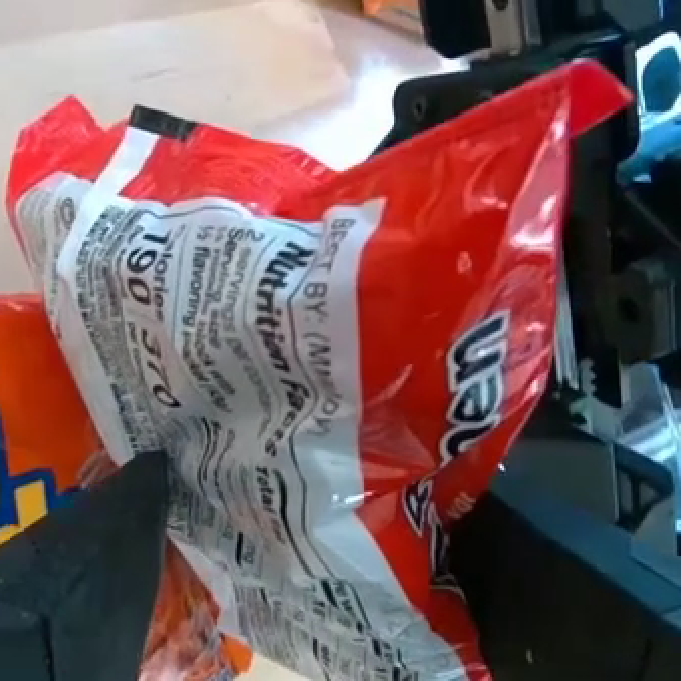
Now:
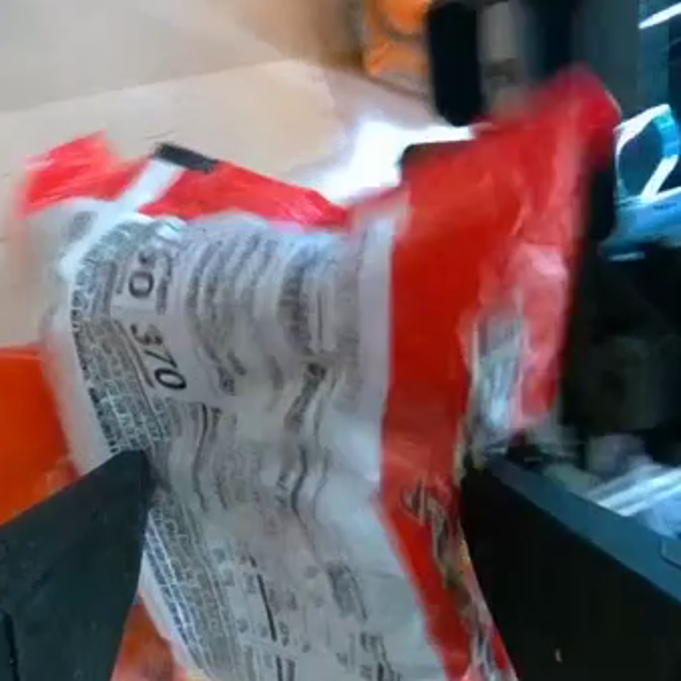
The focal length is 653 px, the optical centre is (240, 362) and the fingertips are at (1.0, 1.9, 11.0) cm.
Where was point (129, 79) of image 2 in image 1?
[117, 17]
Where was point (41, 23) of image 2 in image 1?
out of view
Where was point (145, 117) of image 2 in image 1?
[137, 56]
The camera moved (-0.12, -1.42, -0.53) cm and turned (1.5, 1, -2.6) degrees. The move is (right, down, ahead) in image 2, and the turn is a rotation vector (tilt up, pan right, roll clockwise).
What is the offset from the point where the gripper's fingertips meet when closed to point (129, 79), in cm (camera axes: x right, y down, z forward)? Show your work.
Match in image 1: (117, 17)
Lens distortion: small
Without the rotation = (117, 17) rotated by (-1.5, -1, 2.6) degrees = (122, 32)
Parallax in y = 32 - 79 = -47 px
Pixels from centre = 32 - 362 = -330 px
Depth = (focal length × move down - pixels from centre × move ahead) / parallax = (653 × (-1.42) - (-330) × (-0.53)) / (-47) = (-927.26 - 174.9) / (-47) = -1102.16 / (-47) = 23.5 cm
Right of the camera = (x - centre x) × depth / focal length = (129 - 240) × 23.5 / 653 = -4.0 cm
Down from the camera = (y - centre y) × depth / focal length = (79 - 362) × 23.5 / 653 = -10.2 cm
Offset = (right, down, depth) - fingertips = (-4.0, -10.2, 23.5) - (1.0, 1.9, 11.0) = (-5.0, -12.1, 12.5) cm
Between the fingers? no
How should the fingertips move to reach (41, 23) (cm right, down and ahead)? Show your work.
Match in image 1: out of view, so can't triangulate
Depth ≈ 20.6 cm
Right of the camera ≈ -6.4 cm
Down from the camera ≈ -10.8 cm
Offset = (right, down, depth) - fingertips = (-6.4, -10.8, 20.6) - (1.0, 1.9, 11.0) = (-7.4, -12.7, 9.6) cm
Between the fingers? no
